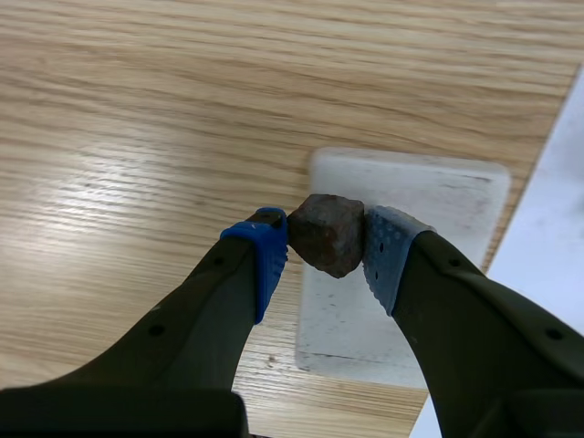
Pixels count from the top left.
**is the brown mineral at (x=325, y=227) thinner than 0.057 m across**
Yes.

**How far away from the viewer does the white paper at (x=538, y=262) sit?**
The picture puts the white paper at (x=538, y=262) at a depth of 0.130 m.

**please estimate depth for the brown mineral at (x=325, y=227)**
From the lens, the brown mineral at (x=325, y=227) is about 0.123 m away.

